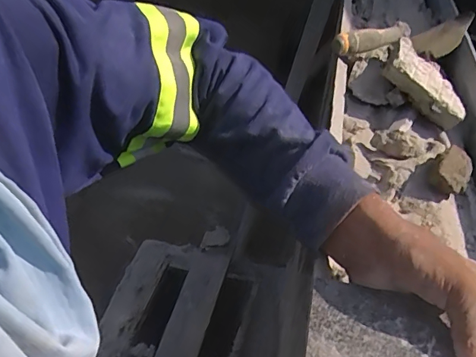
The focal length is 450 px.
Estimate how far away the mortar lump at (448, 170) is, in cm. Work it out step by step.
Endpoints: (454, 144), (454, 194)
Physical size ≈ 5.6 cm
Size in the image = 194 - 144 = 50 px
Depth = focal length × physical size / size in the image = 450 × 5.6 / 50 = 50.4 cm
